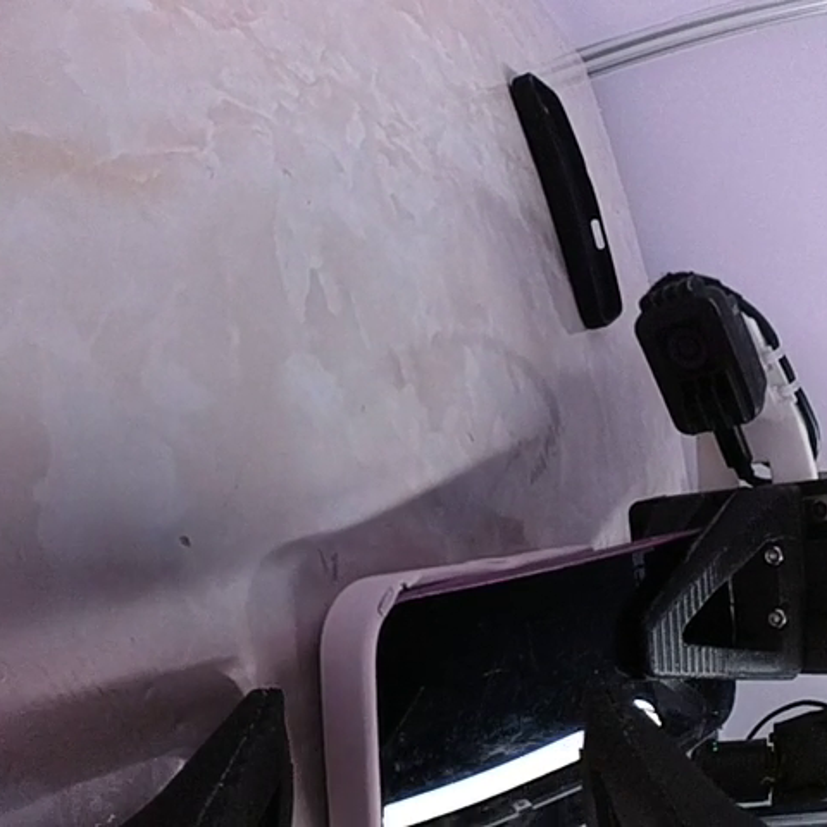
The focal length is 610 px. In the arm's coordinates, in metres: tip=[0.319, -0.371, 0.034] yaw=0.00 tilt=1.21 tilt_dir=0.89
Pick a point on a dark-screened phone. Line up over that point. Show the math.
Dark-screened phone: at (478, 690)
Spot straight below the gripper: (385, 712)
Error right in the image ≈ 0.021 m
Error up in the image ≈ 0.003 m
Image right, in the arm's axes = (cos(yaw), sin(yaw)) = (cos(0.00), sin(0.00)) = (1.000, 0.000)
Image up, in the arm's axes = (-sin(yaw), cos(yaw)) = (0.000, 1.000)
Move = error right × image right + error up × image up = 0.021 × (1.000, 0.000) + 0.003 × (0.000, 1.000) = (0.021, 0.003) m
Target = tip + move = (0.319, -0.371) + (0.021, 0.003) = (0.340, -0.368) m
Distance to move = √(0.021² + 0.003²) = 0.021 m
Lined up already (within 0.02 m)? 0.021 ≥ 0.02, so no
